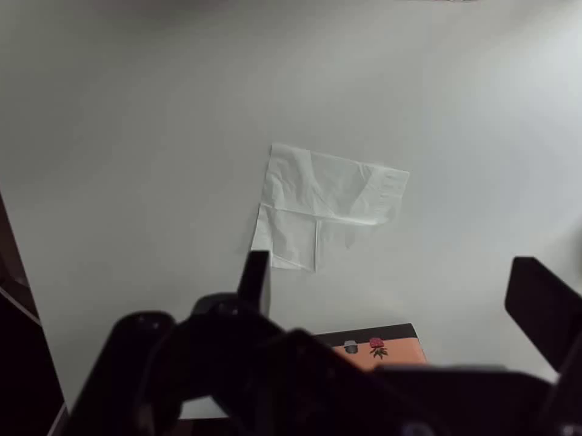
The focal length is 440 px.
(1) distance camera the loose white tissue at (330, 185)
Use centimetres.
Solution: About 68.1 centimetres
(2) Let me know the depth of the orange-and-dark box at (396, 352). Use centimetres.
Solution: About 74.7 centimetres
(3) How far away does the surface at (562, 269) sit from the point where this was shot? Use centimetres.
Solution: About 77.1 centimetres
(4) whether the surface at (531, 360) is farther from the viewer than the surface at (7, 209)
Solution: Yes
(5) How much distance separates the camera from the surface at (321, 203)? Use centimetres.
Solution: About 69.3 centimetres
